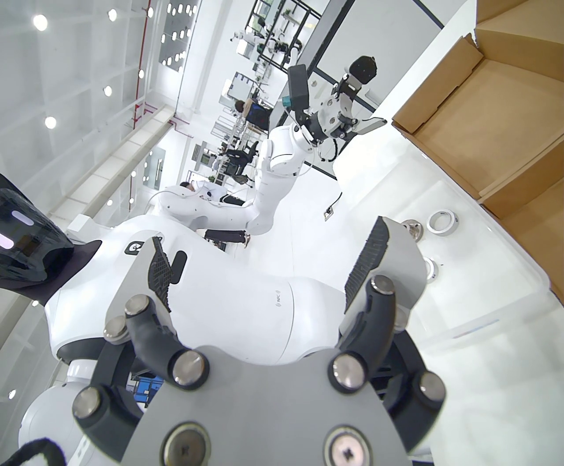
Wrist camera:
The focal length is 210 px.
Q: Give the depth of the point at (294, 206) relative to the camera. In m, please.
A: 3.053
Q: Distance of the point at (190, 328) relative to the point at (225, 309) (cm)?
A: 7.0
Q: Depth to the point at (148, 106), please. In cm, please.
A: 505.0
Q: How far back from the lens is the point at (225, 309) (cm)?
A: 41.0
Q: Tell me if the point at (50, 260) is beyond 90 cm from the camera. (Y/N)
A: N
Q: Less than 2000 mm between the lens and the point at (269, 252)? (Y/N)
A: N
